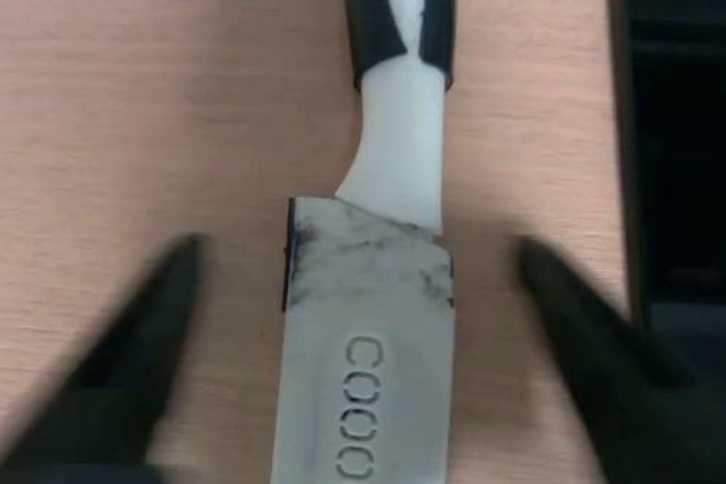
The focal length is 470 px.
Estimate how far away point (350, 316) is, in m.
0.128
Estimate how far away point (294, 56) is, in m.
0.164
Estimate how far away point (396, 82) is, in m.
0.139
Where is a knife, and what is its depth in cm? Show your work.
Position in the image: (360, 448)
Edge pixels: (287, 248), (451, 258)
Apparent span = sqrt((451 - 287)^2 + (258 - 248)^2) = 164 px
Real span: about 4.6 cm
Distance = focal length * real span / apparent span = 470 * 4.6 / 164 = 13.2 cm
